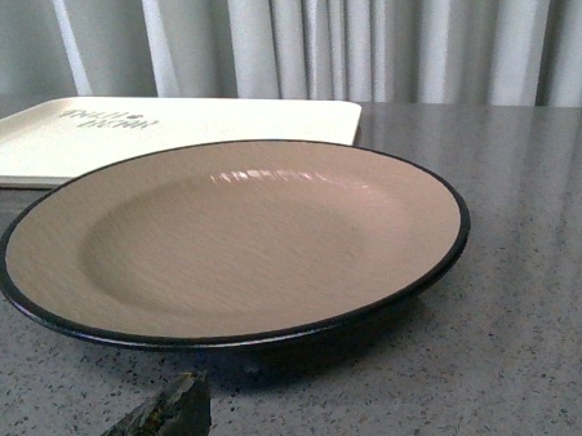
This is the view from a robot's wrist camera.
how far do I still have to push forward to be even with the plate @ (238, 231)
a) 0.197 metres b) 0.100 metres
a

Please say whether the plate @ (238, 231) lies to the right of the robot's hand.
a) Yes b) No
b

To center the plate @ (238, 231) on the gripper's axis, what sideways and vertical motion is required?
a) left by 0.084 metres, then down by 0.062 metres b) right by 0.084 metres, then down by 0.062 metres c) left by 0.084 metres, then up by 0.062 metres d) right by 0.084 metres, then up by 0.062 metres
a

